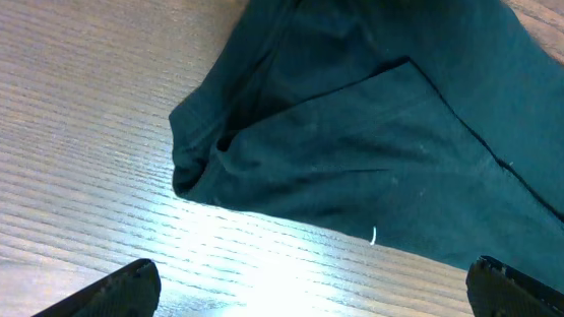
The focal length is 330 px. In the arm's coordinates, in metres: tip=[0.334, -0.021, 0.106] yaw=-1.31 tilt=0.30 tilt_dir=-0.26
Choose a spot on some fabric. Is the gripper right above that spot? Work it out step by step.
Fabric: pixel (385, 113)
Going straight down, the gripper lands at: (285, 177)
Error right in the picture ≈ 0.062 m
Error up in the picture ≈ 0.039 m
Picture right, in the arm's axes = (cos(yaw), sin(yaw)) = (cos(-1.31), sin(-1.31)) = (0.258, -0.966)
Picture up, in the arm's axes = (-sin(yaw), cos(yaw)) = (0.966, 0.258)
Move = error right * picture right + error up * picture up = 0.062 * (0.258, -0.966) + 0.039 * (0.966, 0.258) = (0.054, -0.050) m
New position = tip + move = (0.334, -0.021) + (0.054, -0.050) = (0.388, -0.071) m
Length of the move = sqrt(0.054^2 + (-0.050)^2) = 0.074 m
Lined up (within 0.02 m)? 0.074 >= 0.02, so no
